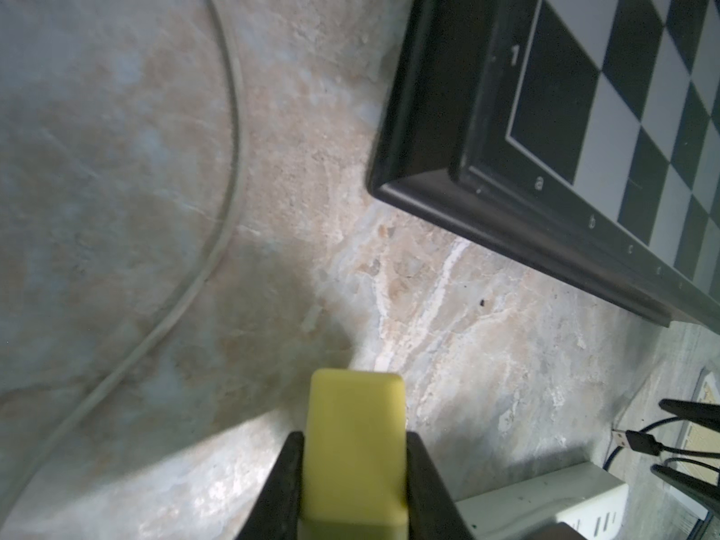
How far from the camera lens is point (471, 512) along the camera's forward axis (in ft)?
0.517

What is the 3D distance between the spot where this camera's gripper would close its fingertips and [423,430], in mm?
63

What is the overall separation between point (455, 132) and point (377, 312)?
67 mm

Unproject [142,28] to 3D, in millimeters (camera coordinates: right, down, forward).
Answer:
(-56, -58, 77)

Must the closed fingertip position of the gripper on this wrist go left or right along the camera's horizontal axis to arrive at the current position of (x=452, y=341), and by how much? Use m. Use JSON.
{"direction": "right", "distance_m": 0.048}

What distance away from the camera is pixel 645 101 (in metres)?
0.132

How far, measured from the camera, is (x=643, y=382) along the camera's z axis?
280 mm

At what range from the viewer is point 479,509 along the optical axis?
0.528 feet

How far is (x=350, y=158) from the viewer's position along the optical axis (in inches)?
4.33

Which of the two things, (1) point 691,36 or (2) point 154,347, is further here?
(1) point 691,36

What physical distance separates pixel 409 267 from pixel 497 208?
4.2cm

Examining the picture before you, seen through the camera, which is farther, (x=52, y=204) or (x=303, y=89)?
(x=303, y=89)

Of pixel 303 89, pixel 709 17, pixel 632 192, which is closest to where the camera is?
pixel 303 89

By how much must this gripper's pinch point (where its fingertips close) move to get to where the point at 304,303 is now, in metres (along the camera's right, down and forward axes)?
(-0.016, -0.040, 0.013)

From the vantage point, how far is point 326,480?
3.01 inches

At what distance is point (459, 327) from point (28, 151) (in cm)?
15.9

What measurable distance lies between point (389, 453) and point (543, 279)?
149mm

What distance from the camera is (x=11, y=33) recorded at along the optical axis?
0.066 metres

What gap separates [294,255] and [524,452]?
7.54 inches

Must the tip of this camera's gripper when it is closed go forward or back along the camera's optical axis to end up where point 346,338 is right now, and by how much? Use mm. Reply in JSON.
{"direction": "forward", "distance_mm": 23}

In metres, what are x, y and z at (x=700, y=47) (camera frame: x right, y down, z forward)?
(0.165, -0.101, 0.155)

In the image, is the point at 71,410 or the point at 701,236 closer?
the point at 71,410

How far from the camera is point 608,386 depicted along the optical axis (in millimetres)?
244

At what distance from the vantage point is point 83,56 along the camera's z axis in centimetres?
7.2

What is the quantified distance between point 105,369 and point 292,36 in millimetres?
107

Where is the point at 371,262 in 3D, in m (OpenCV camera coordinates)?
(0.004, -0.003, 0.120)

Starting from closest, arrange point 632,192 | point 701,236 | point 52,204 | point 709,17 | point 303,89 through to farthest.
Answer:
point 52,204
point 303,89
point 632,192
point 709,17
point 701,236
